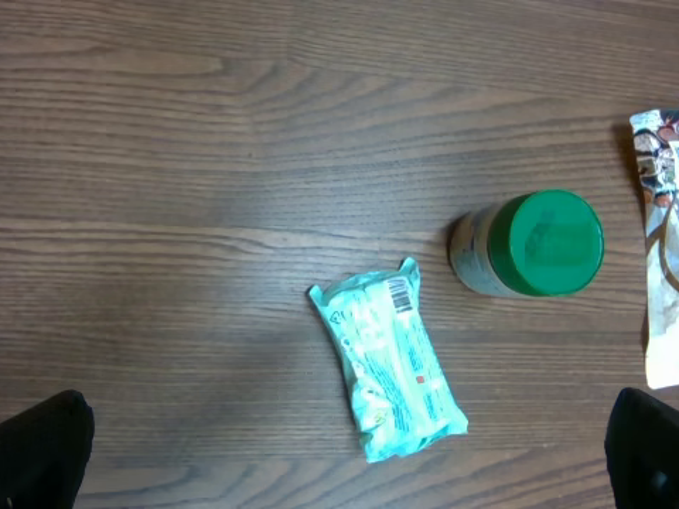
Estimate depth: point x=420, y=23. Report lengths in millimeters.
Around 362 mm.
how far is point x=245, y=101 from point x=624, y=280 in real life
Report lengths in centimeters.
Around 33.7 cm.
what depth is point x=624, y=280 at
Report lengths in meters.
Around 0.383 m.
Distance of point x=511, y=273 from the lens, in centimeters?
Around 27.2 cm.
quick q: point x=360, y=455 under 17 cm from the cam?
No.
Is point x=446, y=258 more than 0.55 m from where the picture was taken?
No.
